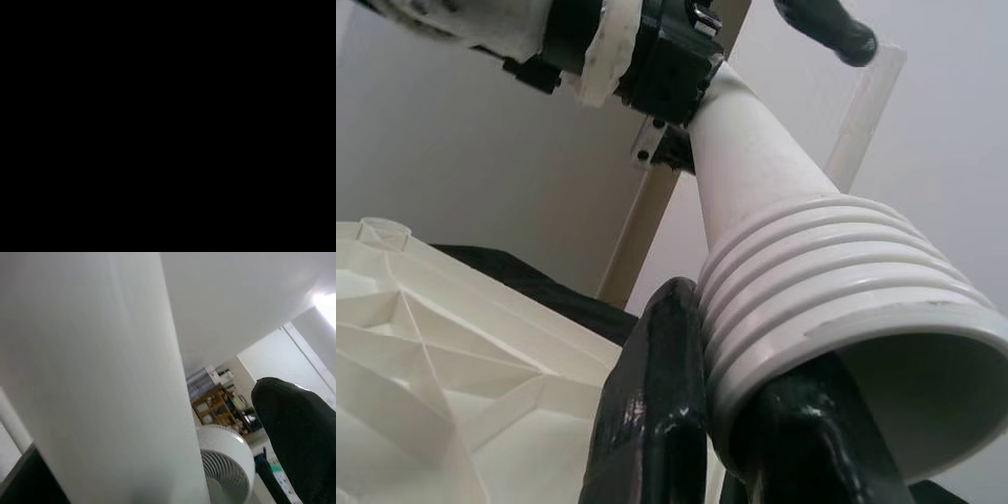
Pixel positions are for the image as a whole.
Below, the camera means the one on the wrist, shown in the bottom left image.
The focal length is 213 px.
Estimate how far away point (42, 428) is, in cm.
6.1
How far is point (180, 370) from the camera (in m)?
0.07
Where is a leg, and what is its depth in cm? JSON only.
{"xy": [100, 372], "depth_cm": 5.5}
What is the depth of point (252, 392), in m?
0.10
